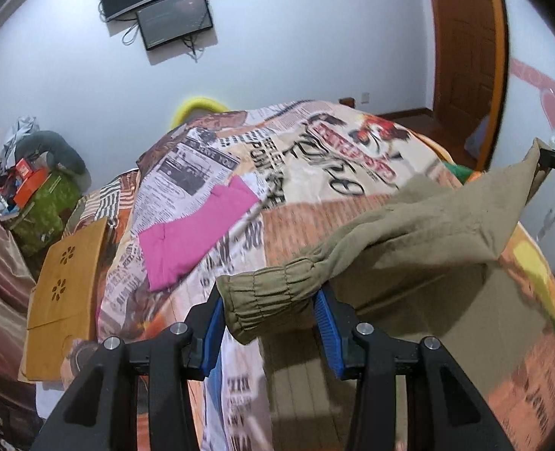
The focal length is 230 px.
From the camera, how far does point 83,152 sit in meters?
1.090

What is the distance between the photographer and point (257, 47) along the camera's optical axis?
112.0cm

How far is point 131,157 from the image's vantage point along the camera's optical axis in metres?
1.282

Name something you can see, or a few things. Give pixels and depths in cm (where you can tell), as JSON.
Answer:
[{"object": "bamboo lap tray", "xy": [66, 280]}, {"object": "olive khaki pants", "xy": [403, 231], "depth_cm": 12.8}, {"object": "pink garment", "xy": [194, 231], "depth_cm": 42.4}, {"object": "newspaper-print quilt", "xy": [308, 148], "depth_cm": 53.9}]

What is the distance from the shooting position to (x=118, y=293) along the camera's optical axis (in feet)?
1.017

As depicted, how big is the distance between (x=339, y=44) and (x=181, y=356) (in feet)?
6.007

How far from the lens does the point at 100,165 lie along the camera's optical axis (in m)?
1.209

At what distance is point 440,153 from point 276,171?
0.392 meters

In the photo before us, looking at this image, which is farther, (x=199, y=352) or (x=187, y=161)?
(x=187, y=161)

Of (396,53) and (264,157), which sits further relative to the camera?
(396,53)

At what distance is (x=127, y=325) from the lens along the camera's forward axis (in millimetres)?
290

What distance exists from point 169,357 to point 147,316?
1.074ft

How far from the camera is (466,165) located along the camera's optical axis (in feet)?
4.031

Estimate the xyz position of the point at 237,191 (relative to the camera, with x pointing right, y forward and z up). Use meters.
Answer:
(-0.074, 0.428, 0.063)

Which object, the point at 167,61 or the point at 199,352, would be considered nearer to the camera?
the point at 199,352

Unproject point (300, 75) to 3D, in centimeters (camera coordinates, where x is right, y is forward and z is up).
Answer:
(16.3, 133.8, 101.1)

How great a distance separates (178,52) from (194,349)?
149.0 cm

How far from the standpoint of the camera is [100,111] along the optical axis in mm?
999
